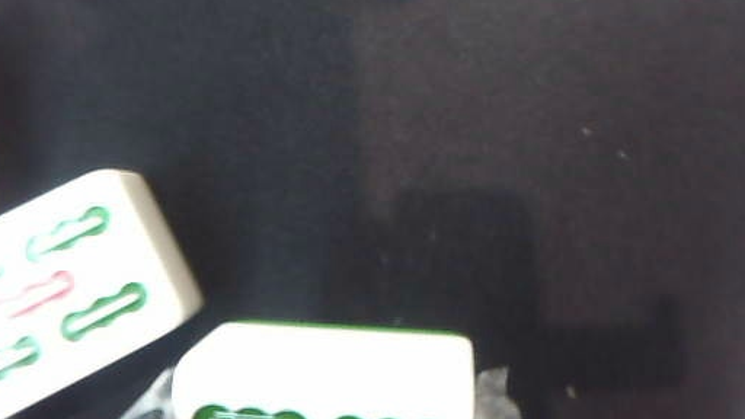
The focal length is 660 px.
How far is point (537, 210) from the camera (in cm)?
15.3
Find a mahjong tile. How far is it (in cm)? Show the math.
Pixel: (326, 412)
Edges: (172, 407), (473, 407)
Apparent span = 473 - 172 = 301 px
True span ≈ 4.1 cm
Distance = focal length * true span / apparent span = 660 * 4.1 / 301 = 9.0 cm
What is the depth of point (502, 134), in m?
0.155
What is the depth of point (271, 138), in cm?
15.1
